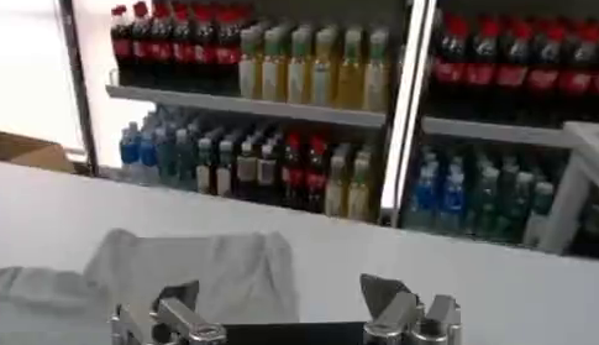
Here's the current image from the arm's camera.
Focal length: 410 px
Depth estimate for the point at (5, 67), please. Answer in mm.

2150 mm

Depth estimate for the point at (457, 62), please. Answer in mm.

1071 mm

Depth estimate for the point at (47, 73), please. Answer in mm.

2101 mm

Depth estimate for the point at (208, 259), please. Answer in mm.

367 mm

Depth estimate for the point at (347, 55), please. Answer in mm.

1130 mm

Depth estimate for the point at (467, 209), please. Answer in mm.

1171 mm

